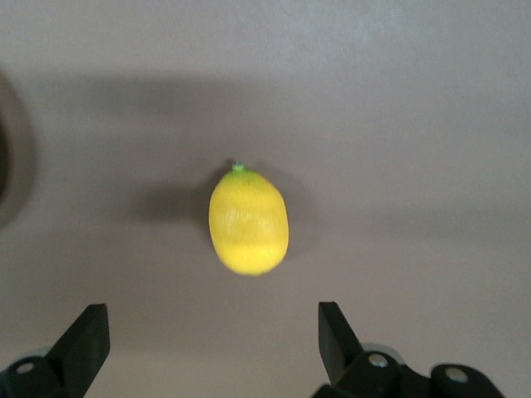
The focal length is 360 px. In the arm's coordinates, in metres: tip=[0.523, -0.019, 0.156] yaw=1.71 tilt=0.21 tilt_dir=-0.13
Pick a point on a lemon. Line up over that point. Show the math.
Lemon: pixel (248, 224)
Where the gripper would land: (228, 215)
Error right in the picture ≈ 0.015 m
Error up in the picture ≈ -0.006 m
Picture right, in the arm's axes = (cos(yaw), sin(yaw)) = (cos(1.71), sin(1.71)) = (-0.139, 0.990)
Picture up, in the arm's axes = (-sin(yaw), cos(yaw)) = (-0.990, -0.139)
Move = error right · picture right + error up · picture up = 0.015 · (-0.139, 0.990) + (-0.006) · (-0.990, -0.139) = (0.004, 0.016) m
New position = tip + move = (0.523, -0.019) + (0.004, 0.016) = (0.527, -0.003) m
Length of the move = √(0.004² + 0.016²) = 0.016 m
Already lined up (within 0.02 m)? 0.016 < 0.02, so yes
